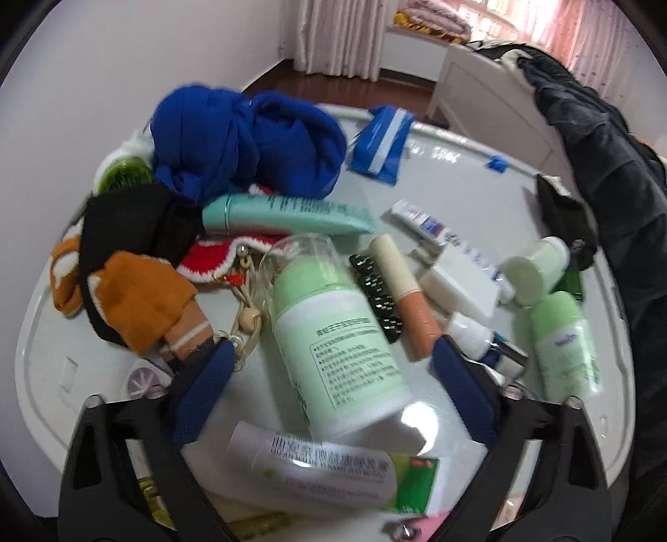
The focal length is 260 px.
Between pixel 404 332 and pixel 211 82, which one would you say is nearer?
pixel 404 332

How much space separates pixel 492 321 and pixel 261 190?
0.196 m

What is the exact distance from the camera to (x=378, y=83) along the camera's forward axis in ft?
4.618

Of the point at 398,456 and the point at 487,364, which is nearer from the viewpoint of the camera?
the point at 398,456

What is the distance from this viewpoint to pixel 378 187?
21.4cm

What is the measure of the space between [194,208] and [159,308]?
0.239 feet

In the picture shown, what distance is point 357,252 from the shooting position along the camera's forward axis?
0.175 metres

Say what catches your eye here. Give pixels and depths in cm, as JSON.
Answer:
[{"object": "blue packet", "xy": [382, 142], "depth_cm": 21.3}, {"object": "blue cloth", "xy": [246, 138], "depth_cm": 14.1}, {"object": "cluttered grey lid", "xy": [467, 163], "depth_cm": 25.9}, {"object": "teal tube", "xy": [288, 215], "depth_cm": 15.6}, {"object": "black hair clip", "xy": [377, 296], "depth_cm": 15.2}, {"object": "peach tube", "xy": [404, 292], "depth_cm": 14.7}]

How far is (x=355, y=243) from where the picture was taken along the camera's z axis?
179mm

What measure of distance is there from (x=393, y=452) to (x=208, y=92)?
240 millimetres

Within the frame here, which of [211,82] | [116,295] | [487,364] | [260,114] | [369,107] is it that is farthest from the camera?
[369,107]

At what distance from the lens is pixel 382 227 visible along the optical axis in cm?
19.0

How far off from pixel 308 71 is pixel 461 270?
1.812m

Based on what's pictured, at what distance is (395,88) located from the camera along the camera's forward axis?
1.389 m

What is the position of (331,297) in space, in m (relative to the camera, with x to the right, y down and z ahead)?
(-0.002, 0.010, 0.106)

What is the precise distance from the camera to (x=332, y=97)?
117.6 centimetres

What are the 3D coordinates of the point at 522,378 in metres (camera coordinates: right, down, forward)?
(0.132, 0.076, 0.135)

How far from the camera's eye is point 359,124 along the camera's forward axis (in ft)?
0.894
